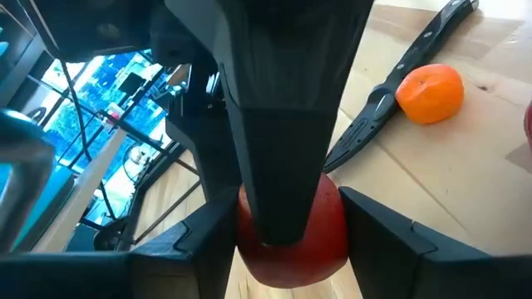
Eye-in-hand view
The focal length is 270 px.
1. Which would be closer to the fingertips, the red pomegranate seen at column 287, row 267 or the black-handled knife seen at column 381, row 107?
the red pomegranate
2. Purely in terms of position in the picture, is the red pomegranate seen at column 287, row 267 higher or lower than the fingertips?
lower
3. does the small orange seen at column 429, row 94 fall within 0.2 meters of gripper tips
yes
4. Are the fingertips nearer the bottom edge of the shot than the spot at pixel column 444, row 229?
no
